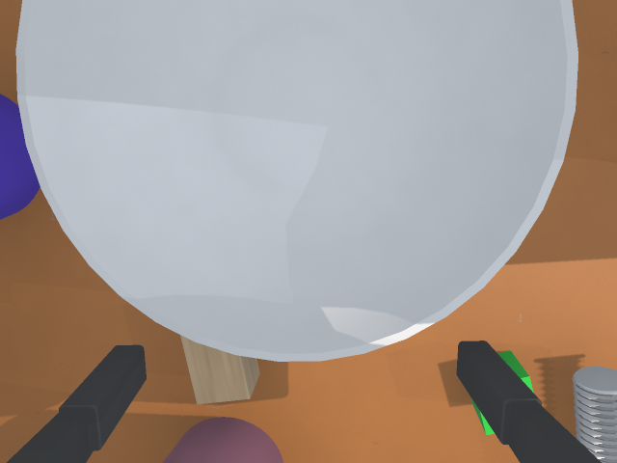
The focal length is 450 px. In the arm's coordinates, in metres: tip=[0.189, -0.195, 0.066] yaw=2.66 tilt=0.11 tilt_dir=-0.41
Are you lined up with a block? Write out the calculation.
Block: at (219, 373)
Going straight down, the gripper lands at: (312, 312)
Gap right in the picture ≈ -0.038 m
Gap up in the picture ≈ -0.020 m
Picture right, in the arm's axes = (cos(yaw), sin(yaw)) = (cos(2.66), sin(2.66)) = (-0.886, 0.463)
Picture up, in the arm's axes = (-sin(yaw), cos(yaw)) = (-0.463, -0.886)
Move = gap right × picture right + gap up × picture up = -0.038 × (-0.886, 0.463) + (-0.020) × (-0.463, -0.886) = (0.043, 0.000) m
Goal = tip + move = (0.189, -0.195) + (0.043, 0.000) = (0.232, -0.195) m
Distance to move = √(0.043² + 0.000²) = 0.043 m
Lined up (within 0.02 m)? 0.043 ≥ 0.02, so no
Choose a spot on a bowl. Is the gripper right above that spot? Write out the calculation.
Bowl: at (297, 156)
Going straight down, the gripper lands at: (312, 312)
Gap right in the picture ≈ -0.006 m
Gap up in the picture ≈ 0.069 m
Picture right, in the arm's axes = (cos(yaw), sin(yaw)) = (cos(2.66), sin(2.66)) = (-0.886, 0.463)
Picture up, in the arm's axes = (-sin(yaw), cos(yaw)) = (-0.463, -0.886)
Move = gap right × picture right + gap up × picture up = -0.006 × (-0.886, 0.463) + 0.069 × (-0.463, -0.886) = (-0.027, -0.064) m
Goal = tip + move = (0.189, -0.195) + (-0.027, -0.064) = (0.162, -0.259) m
Distance to move = √((-0.027)² + (-0.064)²) = 0.069 m
Lined up (within 0.02 m)? 0.069 ≥ 0.02, so no
